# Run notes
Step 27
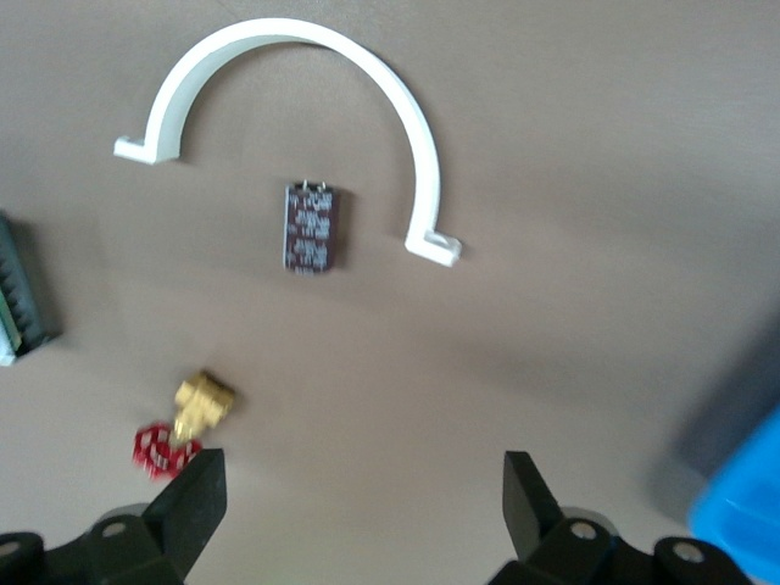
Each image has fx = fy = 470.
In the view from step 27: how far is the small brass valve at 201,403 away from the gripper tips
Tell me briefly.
Distance is 0.20m.
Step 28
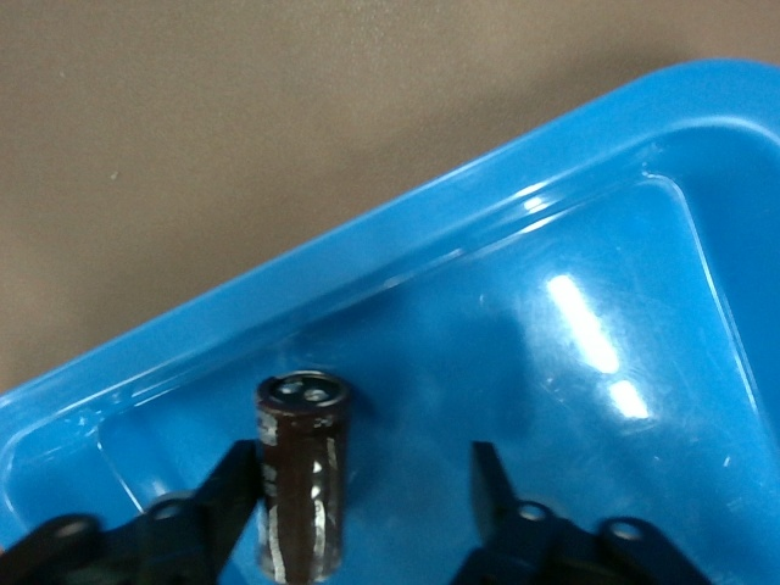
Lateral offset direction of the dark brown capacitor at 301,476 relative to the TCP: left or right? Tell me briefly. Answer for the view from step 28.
I'm going with left.
